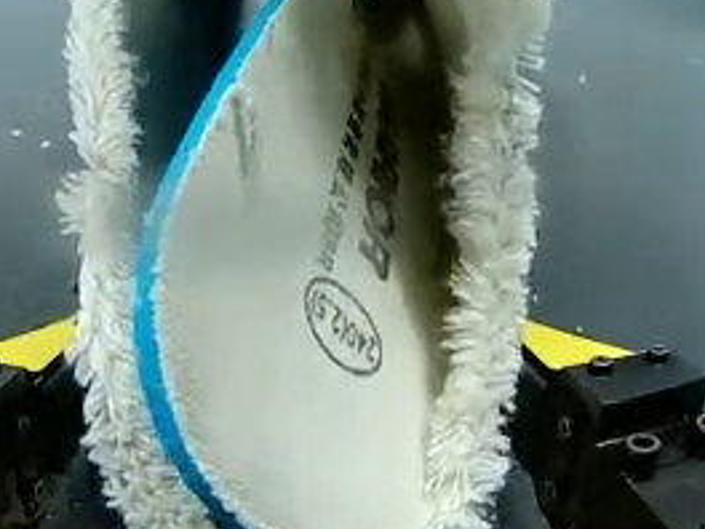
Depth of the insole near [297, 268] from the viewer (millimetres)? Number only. 81
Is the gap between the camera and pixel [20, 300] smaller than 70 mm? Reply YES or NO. NO
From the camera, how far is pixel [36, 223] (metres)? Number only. 0.134
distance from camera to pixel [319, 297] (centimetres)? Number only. 8.3
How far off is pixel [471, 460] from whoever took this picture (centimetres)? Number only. 8.4
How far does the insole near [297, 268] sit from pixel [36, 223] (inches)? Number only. 3.7
